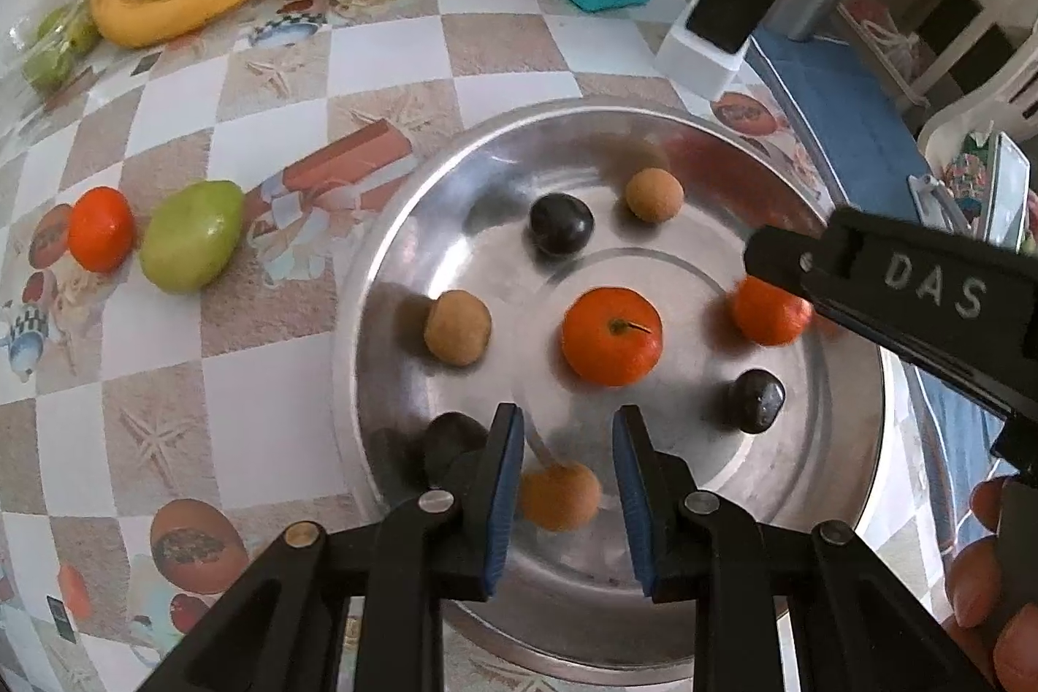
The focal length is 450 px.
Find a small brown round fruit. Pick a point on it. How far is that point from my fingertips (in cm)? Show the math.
Where the fingertips would meet: at (562, 415), depth ≈ 13.1 cm
Small brown round fruit: at (459, 316), depth ≈ 15.2 cm
Ahead = object depth − fingertip depth = 15.2 − 13.1 = 2.1 cm
Right of the fingertips ≈ -3.5 cm
Down from the fingertips ≈ -2.9 cm
Total distance = √(ahead² + right² + down²) = √(2.1² + (-3.5)² + (-2.9)²) = 5.0 cm
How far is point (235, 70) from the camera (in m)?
0.183
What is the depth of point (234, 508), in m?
0.124
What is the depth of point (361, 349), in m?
0.131
